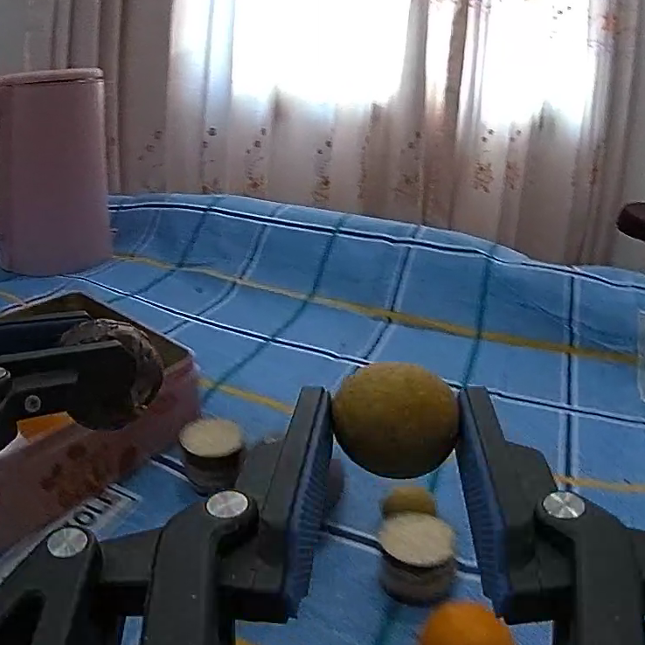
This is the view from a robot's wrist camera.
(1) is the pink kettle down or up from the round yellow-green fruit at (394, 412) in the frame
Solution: up
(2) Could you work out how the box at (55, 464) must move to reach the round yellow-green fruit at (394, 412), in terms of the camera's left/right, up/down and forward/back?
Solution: 6.3 inches right / 2.6 inches up / 4.0 inches back
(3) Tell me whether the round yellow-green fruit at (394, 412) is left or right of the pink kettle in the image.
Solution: right
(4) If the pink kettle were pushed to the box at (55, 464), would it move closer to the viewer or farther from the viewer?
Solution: closer
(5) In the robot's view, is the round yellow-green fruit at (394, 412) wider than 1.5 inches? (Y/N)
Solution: N
